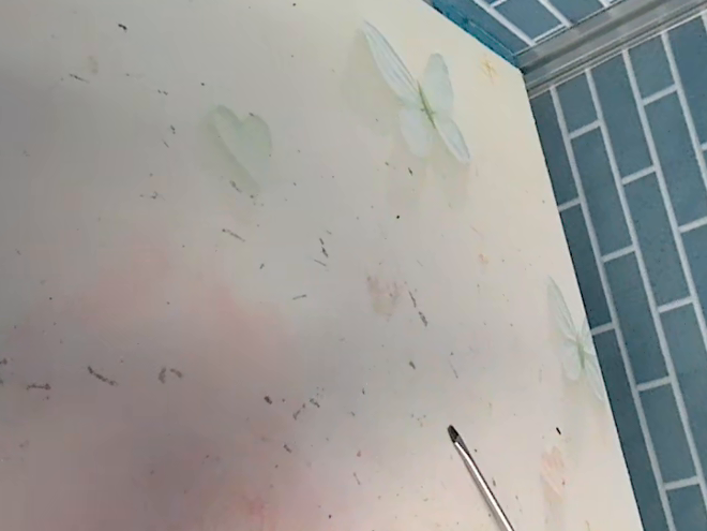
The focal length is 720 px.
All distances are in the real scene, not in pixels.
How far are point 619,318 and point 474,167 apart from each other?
0.26 meters

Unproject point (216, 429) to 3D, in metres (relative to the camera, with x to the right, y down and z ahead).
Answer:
(-0.047, 0.057, 0.283)

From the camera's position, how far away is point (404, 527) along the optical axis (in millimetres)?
344

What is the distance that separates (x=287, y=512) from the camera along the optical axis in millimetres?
294

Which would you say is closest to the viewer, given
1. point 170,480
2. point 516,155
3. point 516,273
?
point 170,480

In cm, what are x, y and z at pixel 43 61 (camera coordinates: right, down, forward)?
(-10.1, -6.4, 28.0)

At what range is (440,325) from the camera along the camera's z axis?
1.398 feet

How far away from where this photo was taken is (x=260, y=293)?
322 mm

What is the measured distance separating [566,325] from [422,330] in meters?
0.22

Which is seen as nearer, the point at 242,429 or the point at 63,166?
the point at 63,166

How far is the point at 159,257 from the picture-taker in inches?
11.38

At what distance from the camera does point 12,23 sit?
0.906 feet

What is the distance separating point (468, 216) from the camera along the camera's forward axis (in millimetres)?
498

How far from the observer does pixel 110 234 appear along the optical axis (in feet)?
0.91

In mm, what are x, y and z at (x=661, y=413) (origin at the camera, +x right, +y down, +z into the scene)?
(297, 135, 643)

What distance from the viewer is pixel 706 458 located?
613 millimetres

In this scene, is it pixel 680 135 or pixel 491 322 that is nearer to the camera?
pixel 491 322

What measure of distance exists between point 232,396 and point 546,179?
1.420ft

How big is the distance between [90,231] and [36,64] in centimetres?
5.6

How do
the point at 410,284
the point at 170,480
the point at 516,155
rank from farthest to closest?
the point at 516,155 > the point at 410,284 > the point at 170,480

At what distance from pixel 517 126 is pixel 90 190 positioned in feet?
1.42

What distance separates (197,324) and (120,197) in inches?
1.97

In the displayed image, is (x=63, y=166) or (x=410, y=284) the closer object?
(x=63, y=166)
